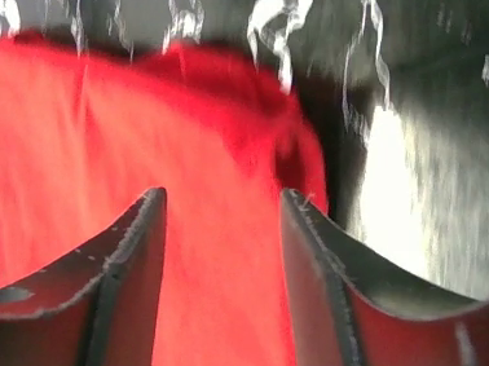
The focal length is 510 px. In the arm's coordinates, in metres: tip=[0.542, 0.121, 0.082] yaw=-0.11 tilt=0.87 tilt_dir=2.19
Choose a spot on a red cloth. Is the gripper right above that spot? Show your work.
Red cloth: at (83, 132)
Spot straight below the gripper: (311, 154)
Gap right in the picture ≈ -0.118 m
Gap up in the picture ≈ -0.007 m, after correcting for the viewing angle (in raw pixels, the point is above the landing spot)
Picture right, in the arm's axes = (cos(yaw), sin(yaw)) = (cos(-0.11), sin(-0.11)) = (0.994, -0.110)
Picture up, in the arm's axes = (-sin(yaw), cos(yaw)) = (0.110, 0.994)
Move = gap right × picture right + gap up × picture up = -0.118 × (0.994, -0.110) + (-0.007) × (0.110, 0.994) = (-0.118, 0.006) m
Target = tip + move = (0.542, 0.121) + (-0.118, 0.006) = (0.424, 0.127) m
Distance to move = √((-0.118)² + 0.006²) = 0.118 m
Lined up (within 0.02 m)? 0.118 ≥ 0.02, so no
